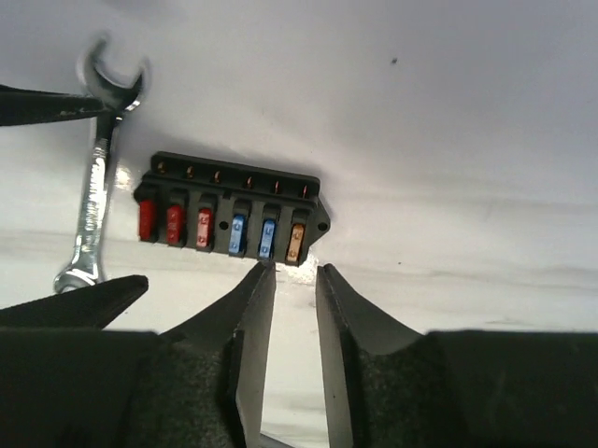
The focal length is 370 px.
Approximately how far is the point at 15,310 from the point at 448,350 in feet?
0.599

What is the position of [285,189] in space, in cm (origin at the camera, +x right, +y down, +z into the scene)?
(-0.9, -2.0, 19.8)

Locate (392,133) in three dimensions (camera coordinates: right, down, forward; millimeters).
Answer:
(49, -51, 198)

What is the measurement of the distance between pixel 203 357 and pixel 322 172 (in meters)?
0.172

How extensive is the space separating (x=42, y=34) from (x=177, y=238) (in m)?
0.124

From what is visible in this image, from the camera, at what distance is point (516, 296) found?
23.8cm

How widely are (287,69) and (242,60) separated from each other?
0.023 metres

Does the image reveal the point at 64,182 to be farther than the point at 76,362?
Yes

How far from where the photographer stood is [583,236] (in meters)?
0.218

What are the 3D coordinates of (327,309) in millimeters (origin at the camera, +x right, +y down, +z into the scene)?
(8, 25, 110)

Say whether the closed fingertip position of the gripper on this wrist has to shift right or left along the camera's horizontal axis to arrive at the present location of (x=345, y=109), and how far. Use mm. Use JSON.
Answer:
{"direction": "right", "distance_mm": 29}

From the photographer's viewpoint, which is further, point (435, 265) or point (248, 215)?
point (435, 265)

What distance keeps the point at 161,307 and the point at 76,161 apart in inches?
4.27

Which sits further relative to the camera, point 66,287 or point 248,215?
point 66,287

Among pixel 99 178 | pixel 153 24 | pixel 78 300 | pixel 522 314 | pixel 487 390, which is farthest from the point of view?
pixel 522 314

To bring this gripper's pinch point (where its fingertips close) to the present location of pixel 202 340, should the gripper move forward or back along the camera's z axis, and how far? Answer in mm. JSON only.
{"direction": "back", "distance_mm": 78}

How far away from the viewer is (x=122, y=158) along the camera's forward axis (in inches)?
8.26

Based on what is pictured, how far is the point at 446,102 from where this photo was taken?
0.190 metres

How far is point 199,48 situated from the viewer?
0.184 metres

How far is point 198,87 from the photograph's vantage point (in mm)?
192

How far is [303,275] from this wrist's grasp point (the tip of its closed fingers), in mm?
90

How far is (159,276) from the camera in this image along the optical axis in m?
0.243

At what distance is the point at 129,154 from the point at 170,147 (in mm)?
25

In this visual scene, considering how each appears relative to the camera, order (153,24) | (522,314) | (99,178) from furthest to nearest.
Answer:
(522,314) > (99,178) > (153,24)

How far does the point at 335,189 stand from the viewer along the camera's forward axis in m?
0.213

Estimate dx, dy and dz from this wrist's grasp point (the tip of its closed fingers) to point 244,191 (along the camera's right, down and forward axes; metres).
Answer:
(-0.025, -0.036, 0.045)

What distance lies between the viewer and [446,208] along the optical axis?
0.215 m
